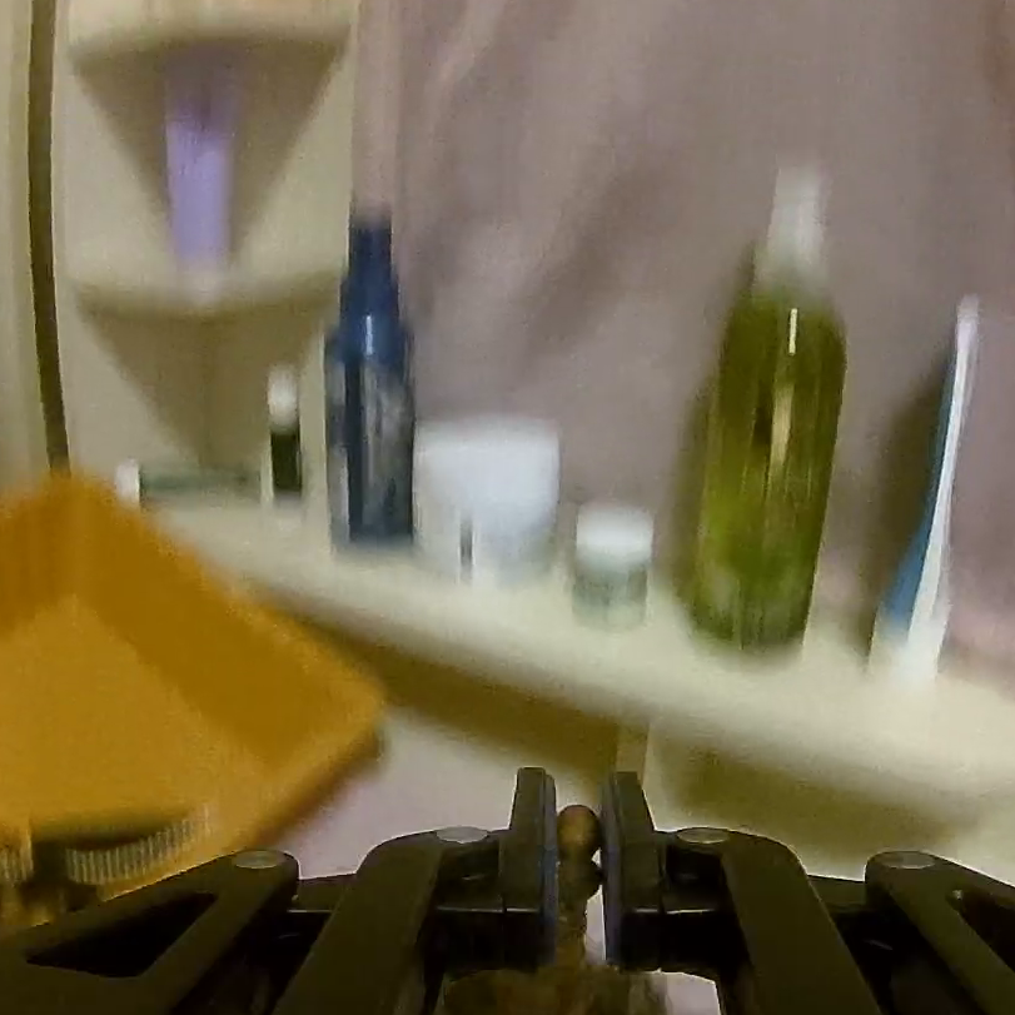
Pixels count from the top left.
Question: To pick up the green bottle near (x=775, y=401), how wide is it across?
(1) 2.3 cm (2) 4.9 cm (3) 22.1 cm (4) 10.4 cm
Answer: 2

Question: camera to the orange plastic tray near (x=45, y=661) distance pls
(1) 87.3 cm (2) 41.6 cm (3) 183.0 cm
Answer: 2

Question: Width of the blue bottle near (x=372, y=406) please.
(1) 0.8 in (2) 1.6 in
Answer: 2

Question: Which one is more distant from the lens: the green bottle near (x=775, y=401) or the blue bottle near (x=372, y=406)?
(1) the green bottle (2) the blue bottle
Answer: 2

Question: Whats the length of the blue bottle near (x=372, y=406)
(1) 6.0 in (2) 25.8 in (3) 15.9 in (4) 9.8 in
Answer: 1

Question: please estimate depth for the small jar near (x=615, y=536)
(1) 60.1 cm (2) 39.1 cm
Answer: 2

